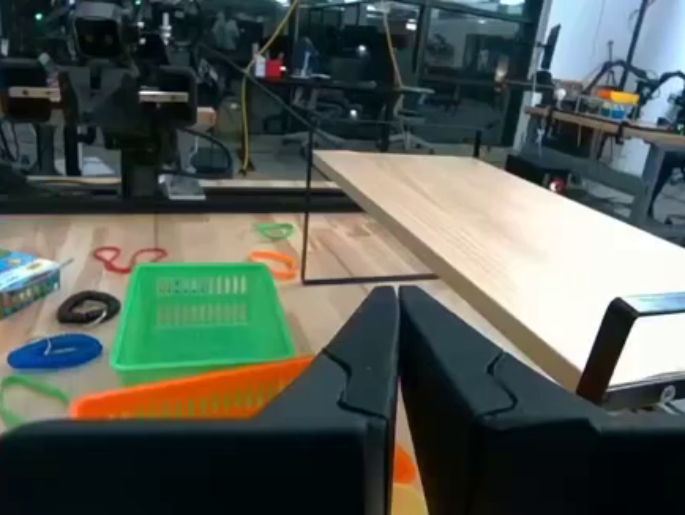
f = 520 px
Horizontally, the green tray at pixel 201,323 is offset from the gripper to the left.
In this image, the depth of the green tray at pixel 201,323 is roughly 454 millimeters.
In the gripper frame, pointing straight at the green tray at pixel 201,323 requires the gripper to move down.
